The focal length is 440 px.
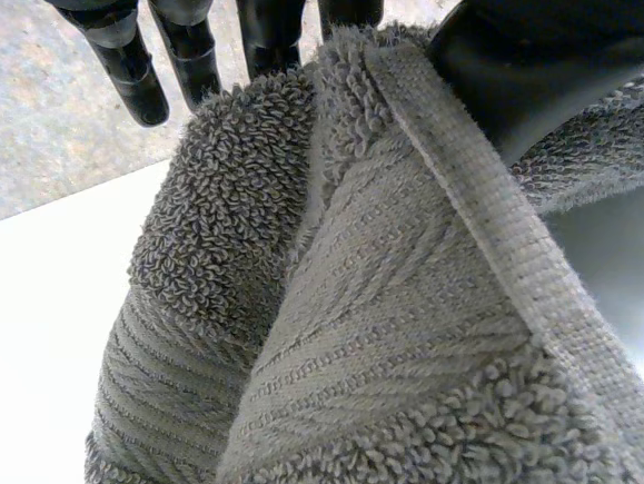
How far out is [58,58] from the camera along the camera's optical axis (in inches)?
24.11

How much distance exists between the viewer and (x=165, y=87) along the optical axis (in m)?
0.680

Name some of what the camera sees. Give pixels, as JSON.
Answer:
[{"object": "towel", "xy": [367, 335]}]

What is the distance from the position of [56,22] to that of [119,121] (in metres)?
0.147

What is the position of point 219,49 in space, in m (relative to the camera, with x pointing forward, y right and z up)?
(0.697, -0.163, 0.308)

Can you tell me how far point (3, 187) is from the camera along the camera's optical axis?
2.094 ft

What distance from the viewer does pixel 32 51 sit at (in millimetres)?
598

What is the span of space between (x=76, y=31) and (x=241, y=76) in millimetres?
239

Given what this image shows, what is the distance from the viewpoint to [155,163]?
2.338ft

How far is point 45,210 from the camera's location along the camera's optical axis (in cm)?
64.6

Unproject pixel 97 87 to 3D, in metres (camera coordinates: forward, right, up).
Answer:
(0.644, -0.330, 0.227)

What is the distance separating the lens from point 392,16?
0.797m

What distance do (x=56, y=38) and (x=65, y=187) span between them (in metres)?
0.210

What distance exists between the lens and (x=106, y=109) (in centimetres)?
65.8
